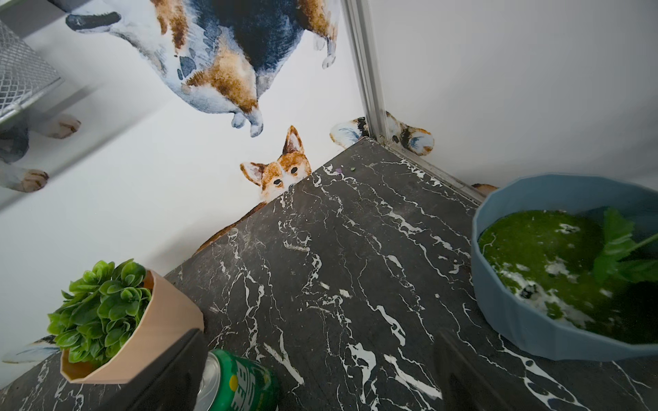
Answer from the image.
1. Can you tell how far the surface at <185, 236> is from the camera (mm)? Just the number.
522
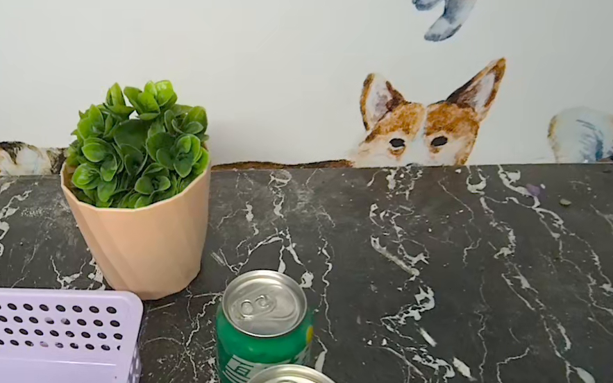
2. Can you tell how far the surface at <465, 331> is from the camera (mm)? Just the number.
448
